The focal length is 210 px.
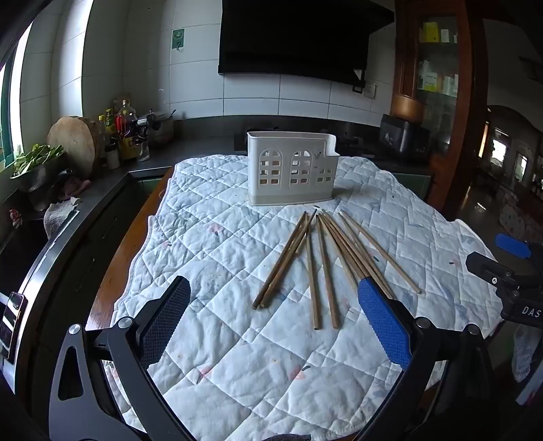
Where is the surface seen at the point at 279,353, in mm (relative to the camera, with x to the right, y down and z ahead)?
(6, 140, 185)

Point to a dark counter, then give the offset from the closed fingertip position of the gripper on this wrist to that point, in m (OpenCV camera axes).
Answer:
[102,190], offset (-0.580, -0.134, 0.397)

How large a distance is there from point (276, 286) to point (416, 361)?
0.228 metres

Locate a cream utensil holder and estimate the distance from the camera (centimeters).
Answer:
(292,168), 40.0 centimeters

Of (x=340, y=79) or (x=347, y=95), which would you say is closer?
(x=340, y=79)

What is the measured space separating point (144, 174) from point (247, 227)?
583 millimetres

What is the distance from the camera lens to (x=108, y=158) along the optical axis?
2.160ft

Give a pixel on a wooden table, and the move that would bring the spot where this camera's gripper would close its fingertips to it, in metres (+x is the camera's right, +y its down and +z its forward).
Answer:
[112, 271], offset (-0.264, 0.051, 0.130)

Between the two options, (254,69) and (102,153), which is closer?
(102,153)

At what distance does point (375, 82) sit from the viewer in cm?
109.7

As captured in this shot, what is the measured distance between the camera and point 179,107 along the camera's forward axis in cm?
100.7

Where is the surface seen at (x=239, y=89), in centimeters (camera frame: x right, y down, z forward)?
(-19.8, -74.9, 102.7)

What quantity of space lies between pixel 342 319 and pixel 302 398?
10.8cm

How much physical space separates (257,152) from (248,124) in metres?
0.889

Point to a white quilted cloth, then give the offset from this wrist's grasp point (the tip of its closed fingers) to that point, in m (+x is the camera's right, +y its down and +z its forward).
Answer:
(238, 373), offset (-0.035, 0.117, 0.033)

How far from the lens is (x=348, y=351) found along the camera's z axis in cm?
18.5

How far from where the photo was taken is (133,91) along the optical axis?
863 mm

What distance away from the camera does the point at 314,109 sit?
1167 millimetres

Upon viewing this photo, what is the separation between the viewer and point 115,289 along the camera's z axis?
23.3cm

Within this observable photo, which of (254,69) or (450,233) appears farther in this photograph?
(254,69)

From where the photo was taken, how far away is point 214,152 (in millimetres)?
834

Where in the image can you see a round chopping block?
(73, 142)
